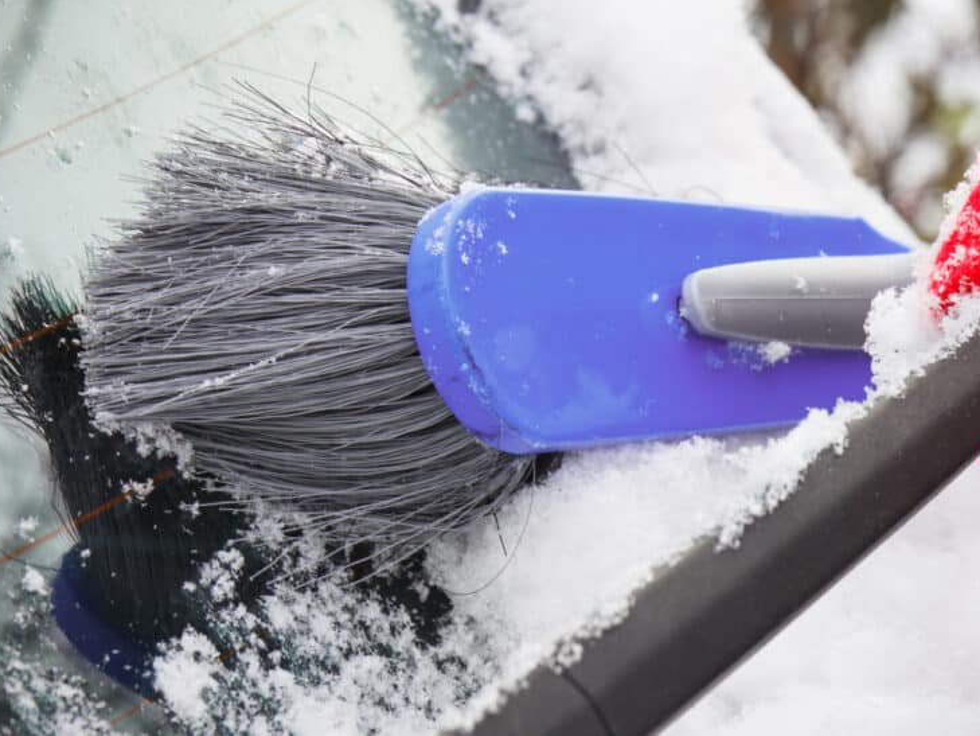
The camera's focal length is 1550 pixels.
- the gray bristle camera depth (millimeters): 323
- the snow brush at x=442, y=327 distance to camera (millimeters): 310
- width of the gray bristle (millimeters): 99
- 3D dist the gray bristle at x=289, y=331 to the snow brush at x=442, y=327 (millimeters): 36
